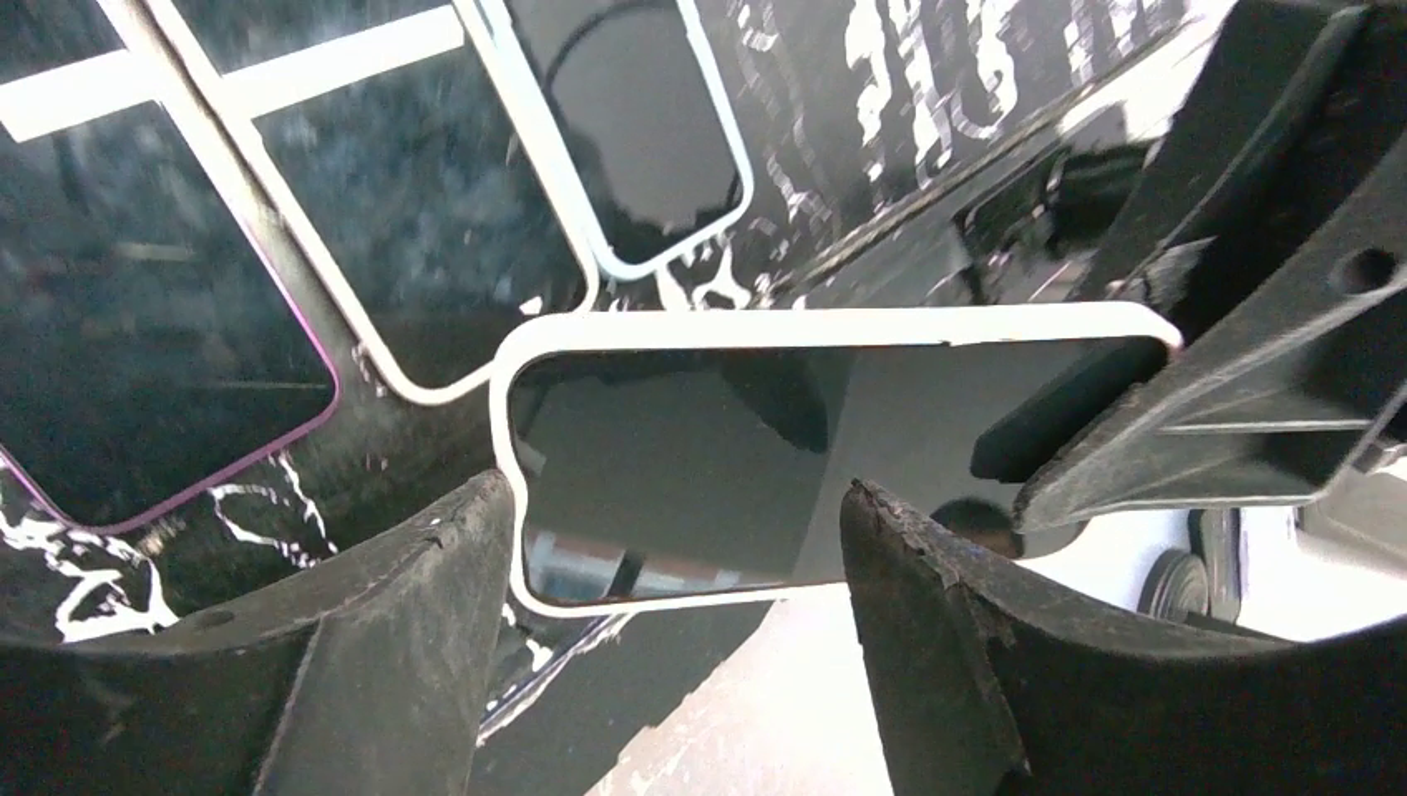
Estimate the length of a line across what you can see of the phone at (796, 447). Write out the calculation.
Actual span ≈ 12.8 cm
Edges: (505, 472), (1085, 423)
Span in the image = √((1085 - 505)² + (472 - 423)²) = 582 px
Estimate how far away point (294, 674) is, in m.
0.065
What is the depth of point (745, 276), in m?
0.298
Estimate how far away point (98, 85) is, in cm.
16.4
